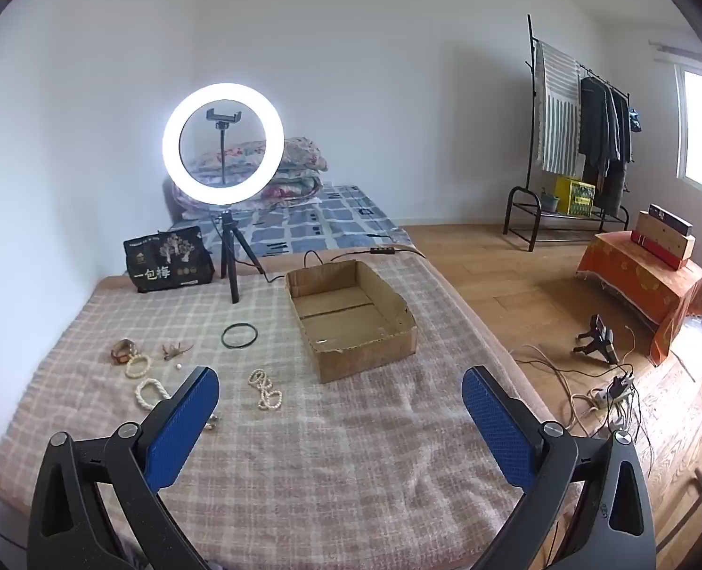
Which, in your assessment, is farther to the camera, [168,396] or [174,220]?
[174,220]

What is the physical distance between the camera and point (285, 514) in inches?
9.35

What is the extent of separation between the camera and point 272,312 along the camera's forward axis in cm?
56.6

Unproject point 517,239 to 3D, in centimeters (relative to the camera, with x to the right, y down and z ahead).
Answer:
(118.6, -31.9, 181.1)

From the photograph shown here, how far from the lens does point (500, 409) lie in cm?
7.7

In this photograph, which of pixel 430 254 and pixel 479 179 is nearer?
pixel 430 254

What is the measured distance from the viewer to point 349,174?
1.772m

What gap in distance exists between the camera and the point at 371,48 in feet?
4.414

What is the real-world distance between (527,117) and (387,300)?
219.4cm

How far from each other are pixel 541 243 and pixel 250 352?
2.088m

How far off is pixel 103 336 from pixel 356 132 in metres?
1.693

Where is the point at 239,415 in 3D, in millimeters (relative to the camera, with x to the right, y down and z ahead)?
(-153, 181, 351)

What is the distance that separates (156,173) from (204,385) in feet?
4.427

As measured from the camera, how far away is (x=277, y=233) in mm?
1023

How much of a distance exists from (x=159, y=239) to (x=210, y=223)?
1.948 feet

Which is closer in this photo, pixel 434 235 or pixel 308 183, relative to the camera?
pixel 308 183

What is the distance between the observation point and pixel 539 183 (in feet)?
5.721

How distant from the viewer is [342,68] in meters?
1.400

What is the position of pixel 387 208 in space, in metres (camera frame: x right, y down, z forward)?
(0.255, -0.524, 1.930)

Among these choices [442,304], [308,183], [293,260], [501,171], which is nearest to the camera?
[442,304]

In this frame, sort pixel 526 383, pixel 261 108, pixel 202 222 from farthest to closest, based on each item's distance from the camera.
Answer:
pixel 202 222 > pixel 261 108 > pixel 526 383

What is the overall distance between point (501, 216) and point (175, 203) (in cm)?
227.8

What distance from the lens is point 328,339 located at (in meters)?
0.488
